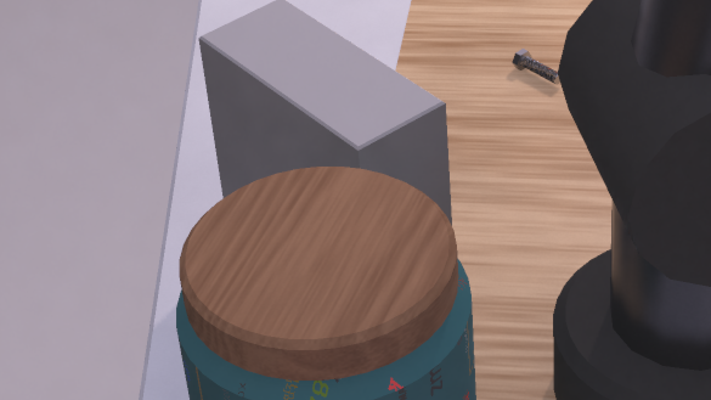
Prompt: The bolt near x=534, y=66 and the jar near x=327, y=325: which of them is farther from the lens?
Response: the bolt

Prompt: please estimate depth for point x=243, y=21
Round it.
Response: approx. 24 inches

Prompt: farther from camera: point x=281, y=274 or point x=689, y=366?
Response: point x=689, y=366

